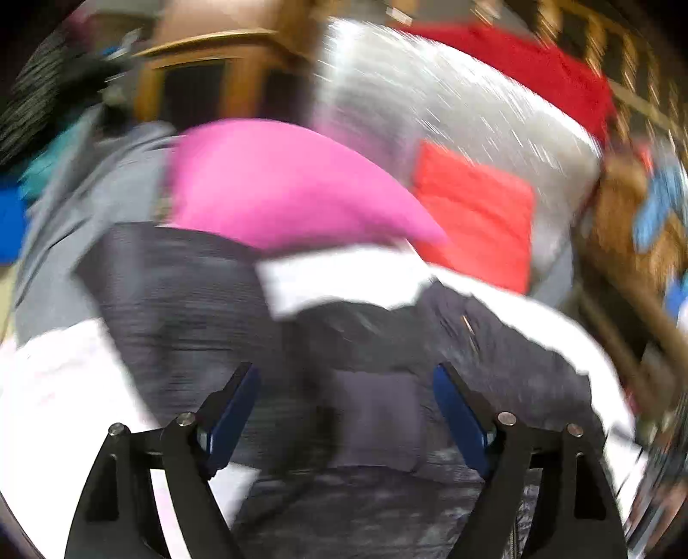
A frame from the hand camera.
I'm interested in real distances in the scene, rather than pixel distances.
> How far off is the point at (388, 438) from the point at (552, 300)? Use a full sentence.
The point at (552, 300) and the point at (388, 438) are 110.1 centimeters apart.
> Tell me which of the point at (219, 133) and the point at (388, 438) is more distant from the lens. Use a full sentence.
Between the point at (219, 133) and the point at (388, 438), the more distant from the lens is the point at (219, 133).
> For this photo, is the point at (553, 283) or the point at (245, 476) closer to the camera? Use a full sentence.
Between the point at (245, 476) and the point at (553, 283), the nearer to the camera turns out to be the point at (245, 476).
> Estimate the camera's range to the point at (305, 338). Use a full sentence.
In camera coordinates, the point at (305, 338) has a depth of 26.7 centimeters.
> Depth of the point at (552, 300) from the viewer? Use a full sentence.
In camera coordinates, the point at (552, 300) has a depth of 87.6 centimeters.
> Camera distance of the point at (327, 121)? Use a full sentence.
The z-distance from the camera to the point at (327, 121) is 67.2 centimeters.
